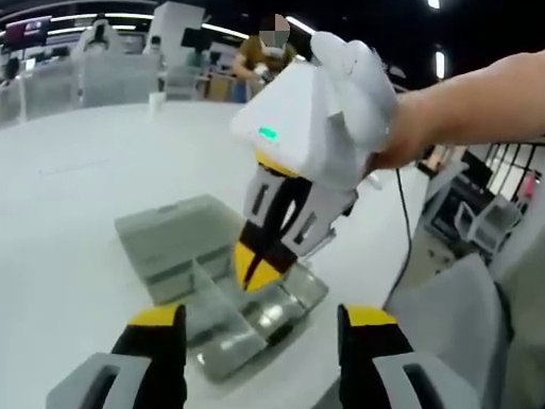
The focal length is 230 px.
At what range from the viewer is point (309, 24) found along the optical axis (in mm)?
3730

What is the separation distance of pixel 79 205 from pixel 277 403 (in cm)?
39.7

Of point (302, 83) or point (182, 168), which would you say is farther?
point (182, 168)

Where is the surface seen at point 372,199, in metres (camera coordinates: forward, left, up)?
(0.638, -0.302, 0.017)

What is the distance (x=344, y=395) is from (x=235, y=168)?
50.7 cm

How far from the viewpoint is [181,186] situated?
405 mm

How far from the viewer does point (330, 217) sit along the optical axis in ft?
0.497

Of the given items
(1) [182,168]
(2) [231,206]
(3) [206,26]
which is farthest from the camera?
(3) [206,26]

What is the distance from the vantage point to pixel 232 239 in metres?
0.306

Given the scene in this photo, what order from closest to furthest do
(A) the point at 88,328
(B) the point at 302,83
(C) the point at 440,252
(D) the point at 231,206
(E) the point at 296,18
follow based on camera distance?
(B) the point at 302,83 → (A) the point at 88,328 → (D) the point at 231,206 → (C) the point at 440,252 → (E) the point at 296,18

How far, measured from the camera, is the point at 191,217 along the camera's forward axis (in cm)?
32.2

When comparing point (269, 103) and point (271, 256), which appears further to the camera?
point (271, 256)

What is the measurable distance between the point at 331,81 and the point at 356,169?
0.151 ft

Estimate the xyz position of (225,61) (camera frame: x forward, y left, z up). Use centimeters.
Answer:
(372.9, 86.6, 282.6)

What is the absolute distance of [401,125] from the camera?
0.135m

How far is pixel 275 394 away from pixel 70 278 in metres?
0.265

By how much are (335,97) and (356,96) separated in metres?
0.012

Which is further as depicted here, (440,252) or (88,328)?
(440,252)

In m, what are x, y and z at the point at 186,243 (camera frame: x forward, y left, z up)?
(0.274, 0.110, -0.050)

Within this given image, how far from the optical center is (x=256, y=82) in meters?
1.403

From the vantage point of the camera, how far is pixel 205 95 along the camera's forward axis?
12.120 ft

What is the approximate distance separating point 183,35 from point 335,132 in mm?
4395

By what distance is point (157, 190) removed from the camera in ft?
1.224
